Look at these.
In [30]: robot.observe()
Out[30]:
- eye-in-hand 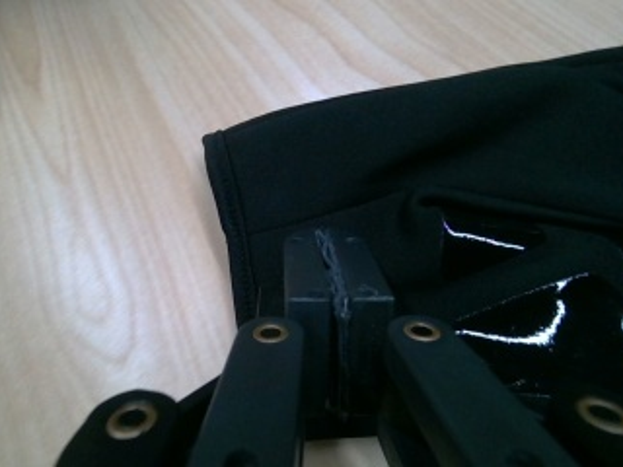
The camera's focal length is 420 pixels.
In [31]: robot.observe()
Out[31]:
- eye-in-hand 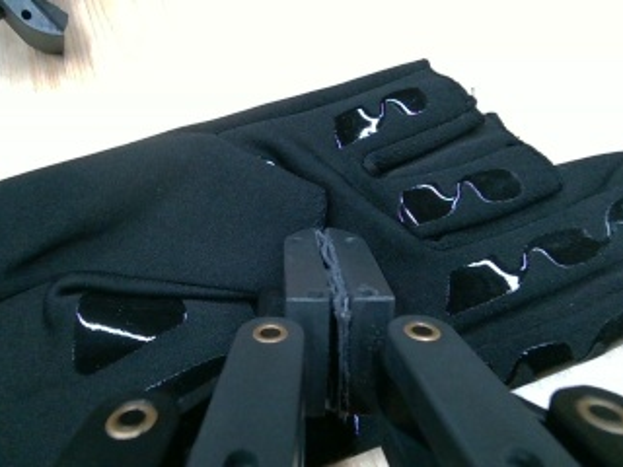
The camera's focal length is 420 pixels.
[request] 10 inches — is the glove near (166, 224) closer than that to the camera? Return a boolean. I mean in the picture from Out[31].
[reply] True
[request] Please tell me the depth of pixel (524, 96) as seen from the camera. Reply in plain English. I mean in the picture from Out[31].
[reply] The depth is 5.8 inches.
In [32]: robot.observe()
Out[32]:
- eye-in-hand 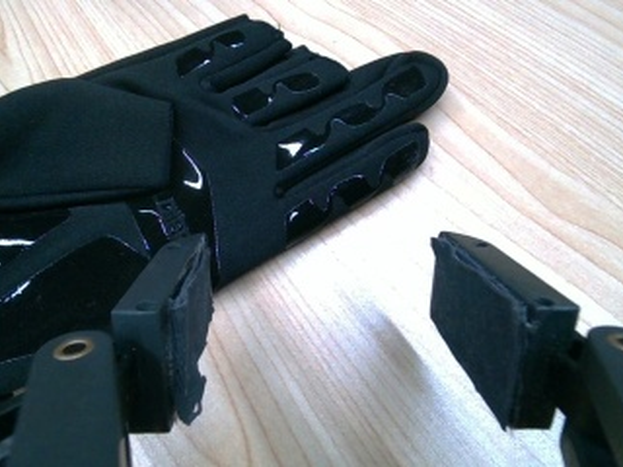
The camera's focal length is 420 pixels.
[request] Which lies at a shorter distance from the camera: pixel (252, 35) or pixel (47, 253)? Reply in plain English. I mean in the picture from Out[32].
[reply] Pixel (47, 253) is nearer.
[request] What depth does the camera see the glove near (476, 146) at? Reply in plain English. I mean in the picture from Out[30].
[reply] 5.2 inches or so.
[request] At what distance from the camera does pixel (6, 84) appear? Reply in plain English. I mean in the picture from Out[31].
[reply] Looks like 6.0 inches.
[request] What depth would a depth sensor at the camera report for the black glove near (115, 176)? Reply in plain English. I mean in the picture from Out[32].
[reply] It's 5.0 inches away.
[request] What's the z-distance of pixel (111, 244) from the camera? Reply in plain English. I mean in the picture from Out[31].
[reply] It's roughly 4.4 inches from the lens.
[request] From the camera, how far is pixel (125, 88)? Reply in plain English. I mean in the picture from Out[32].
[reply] I'd estimate 5.7 inches.
